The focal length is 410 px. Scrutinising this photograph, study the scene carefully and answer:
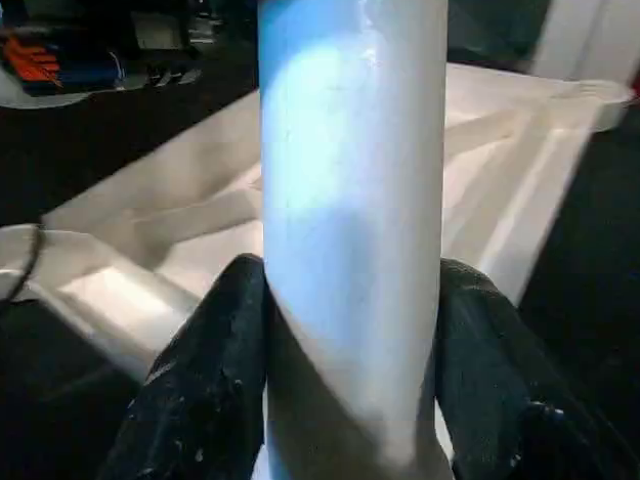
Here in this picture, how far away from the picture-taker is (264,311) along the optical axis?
0.089m

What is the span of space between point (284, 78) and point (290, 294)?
0.148ft

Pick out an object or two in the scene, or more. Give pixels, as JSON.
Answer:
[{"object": "ribbed underside", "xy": [142, 250]}]

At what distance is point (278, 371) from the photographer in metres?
0.089

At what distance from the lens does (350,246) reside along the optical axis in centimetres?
8.0

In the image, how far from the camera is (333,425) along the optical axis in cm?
8.4

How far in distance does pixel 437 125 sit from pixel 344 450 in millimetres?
71

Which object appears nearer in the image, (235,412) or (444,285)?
(235,412)

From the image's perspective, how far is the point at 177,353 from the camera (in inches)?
2.58

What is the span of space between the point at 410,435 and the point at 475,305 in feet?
0.104

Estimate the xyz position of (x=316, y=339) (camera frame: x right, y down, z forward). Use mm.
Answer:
(-1, 20, 83)

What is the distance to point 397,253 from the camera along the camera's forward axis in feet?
0.268

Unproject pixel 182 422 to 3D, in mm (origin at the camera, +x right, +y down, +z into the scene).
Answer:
(-19, 25, 54)

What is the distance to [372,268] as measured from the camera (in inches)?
3.18

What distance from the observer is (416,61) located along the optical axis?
0.080m

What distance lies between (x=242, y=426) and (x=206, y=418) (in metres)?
0.012
